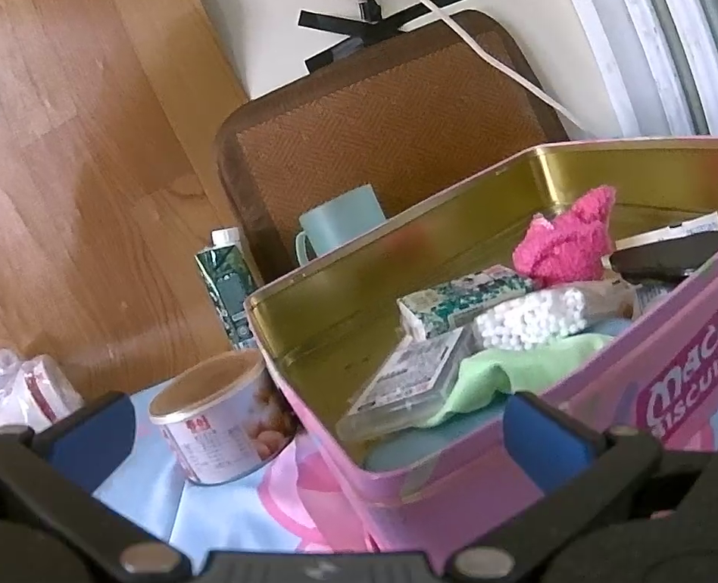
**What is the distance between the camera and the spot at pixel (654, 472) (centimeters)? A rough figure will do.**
8 cm

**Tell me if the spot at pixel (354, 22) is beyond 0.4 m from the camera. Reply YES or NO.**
YES

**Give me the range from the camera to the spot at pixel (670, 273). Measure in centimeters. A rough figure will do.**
27 cm

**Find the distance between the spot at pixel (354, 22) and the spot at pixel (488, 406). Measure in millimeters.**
490 mm

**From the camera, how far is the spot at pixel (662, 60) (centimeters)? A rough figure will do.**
54 cm

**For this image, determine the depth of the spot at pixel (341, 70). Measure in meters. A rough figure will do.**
0.57 m

